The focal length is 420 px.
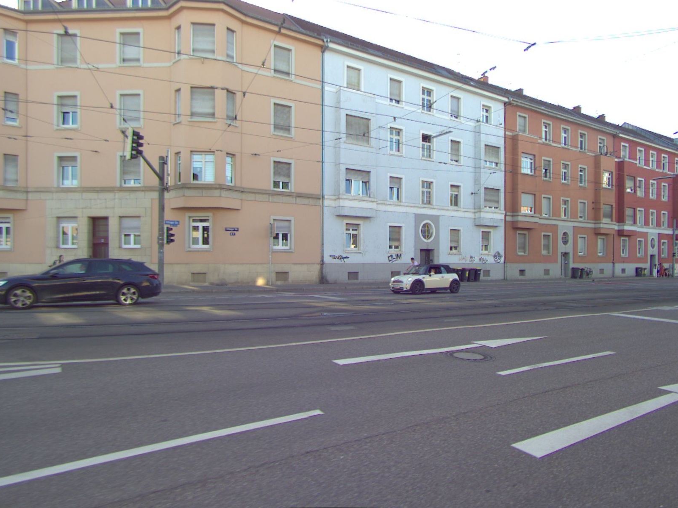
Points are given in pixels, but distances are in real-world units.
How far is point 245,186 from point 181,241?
15.5 feet

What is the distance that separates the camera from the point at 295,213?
25745 mm

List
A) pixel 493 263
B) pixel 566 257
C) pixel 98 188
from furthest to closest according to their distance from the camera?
pixel 566 257 > pixel 493 263 > pixel 98 188

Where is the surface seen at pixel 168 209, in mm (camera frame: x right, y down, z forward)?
(-9652, -2386, 23403)

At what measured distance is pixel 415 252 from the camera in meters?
30.9

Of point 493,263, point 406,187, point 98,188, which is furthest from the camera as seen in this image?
point 493,263

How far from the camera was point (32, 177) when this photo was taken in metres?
23.7

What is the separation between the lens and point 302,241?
26.0 m

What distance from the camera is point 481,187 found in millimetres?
33910

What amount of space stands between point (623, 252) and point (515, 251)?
760 inches

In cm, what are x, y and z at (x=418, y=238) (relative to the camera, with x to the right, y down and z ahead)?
(588, -112, 3101)

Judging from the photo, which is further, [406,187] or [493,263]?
[493,263]

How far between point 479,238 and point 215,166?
22.5 metres

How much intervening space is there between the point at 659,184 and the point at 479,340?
59178 mm

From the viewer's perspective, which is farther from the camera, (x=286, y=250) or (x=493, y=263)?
(x=493, y=263)

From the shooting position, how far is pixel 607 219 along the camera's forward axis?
144 ft

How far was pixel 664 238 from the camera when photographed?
52761 millimetres

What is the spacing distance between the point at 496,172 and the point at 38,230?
3271 cm

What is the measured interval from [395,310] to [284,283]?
43.6 ft

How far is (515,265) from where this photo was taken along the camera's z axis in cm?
3706

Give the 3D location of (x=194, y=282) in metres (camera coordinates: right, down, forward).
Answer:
(-7.81, 1.52, 22.44)

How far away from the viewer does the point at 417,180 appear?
30967 millimetres

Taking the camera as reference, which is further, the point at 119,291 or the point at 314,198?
the point at 314,198
